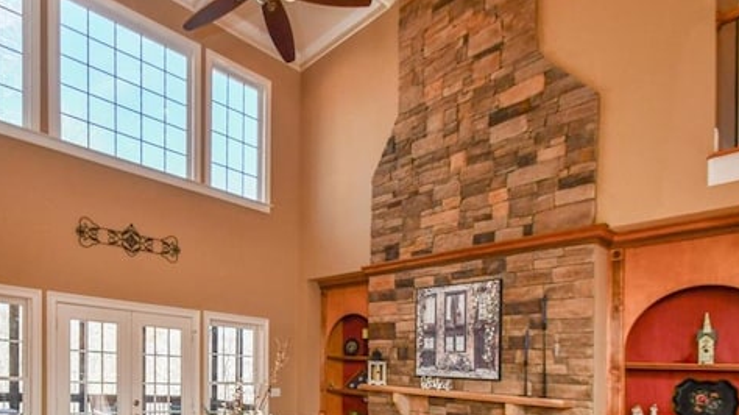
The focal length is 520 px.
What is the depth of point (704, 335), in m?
3.87
